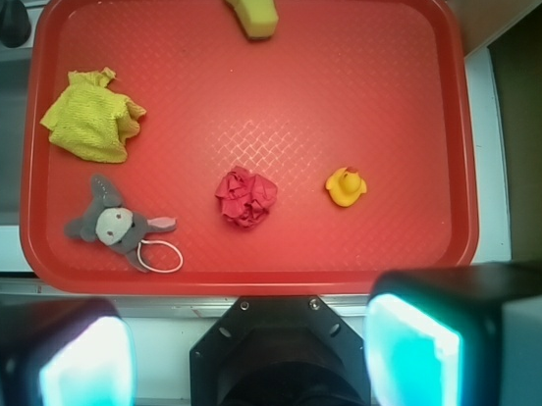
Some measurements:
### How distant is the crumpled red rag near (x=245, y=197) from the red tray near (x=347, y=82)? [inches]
6.0 in

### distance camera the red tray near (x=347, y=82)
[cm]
31.0 cm

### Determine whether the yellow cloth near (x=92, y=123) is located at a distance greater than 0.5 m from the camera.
no

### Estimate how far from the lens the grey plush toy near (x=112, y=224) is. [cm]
24.8 cm

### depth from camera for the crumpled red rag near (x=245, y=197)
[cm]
25.7 cm

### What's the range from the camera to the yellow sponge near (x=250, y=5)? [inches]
11.2 in

